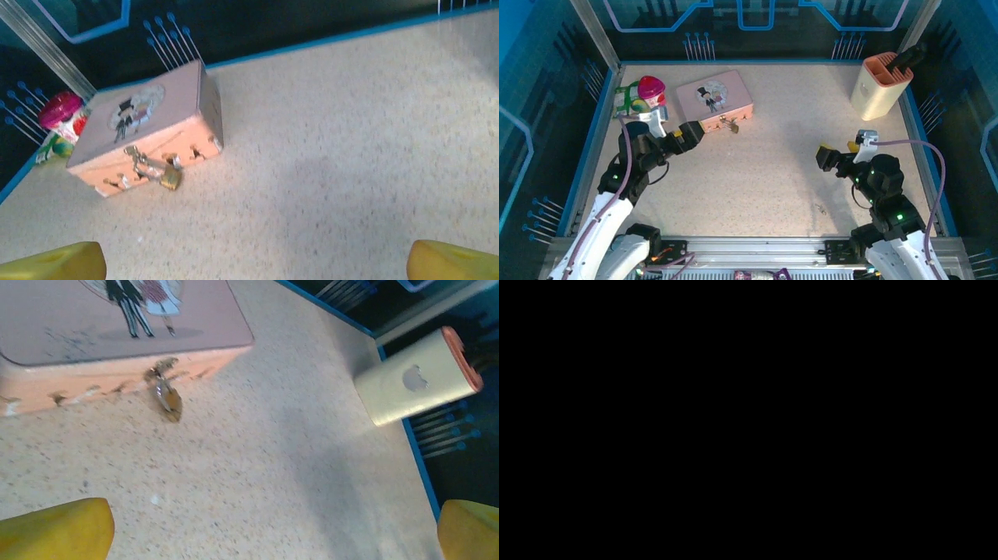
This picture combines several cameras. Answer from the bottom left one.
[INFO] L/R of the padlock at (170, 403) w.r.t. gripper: left
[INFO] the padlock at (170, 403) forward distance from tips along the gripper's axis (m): 0.233
